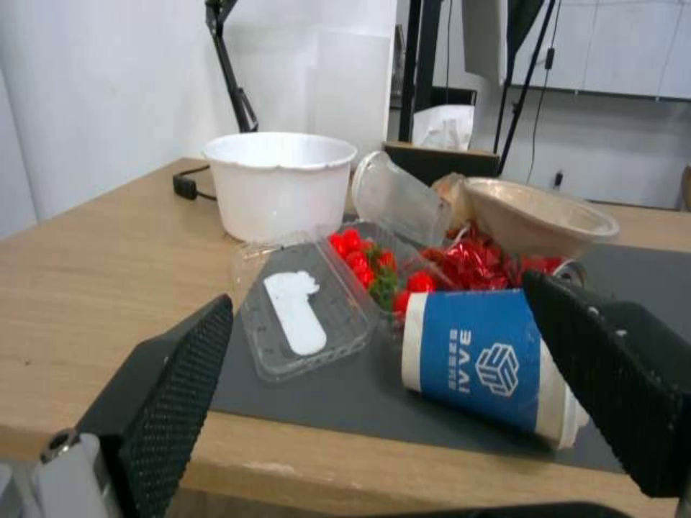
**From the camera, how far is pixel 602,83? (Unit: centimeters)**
229.6

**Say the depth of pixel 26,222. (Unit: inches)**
33.3

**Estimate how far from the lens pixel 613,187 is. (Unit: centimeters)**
277.5

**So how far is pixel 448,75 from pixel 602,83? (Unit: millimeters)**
986

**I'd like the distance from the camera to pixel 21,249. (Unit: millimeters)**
424

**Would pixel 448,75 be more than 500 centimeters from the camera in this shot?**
No

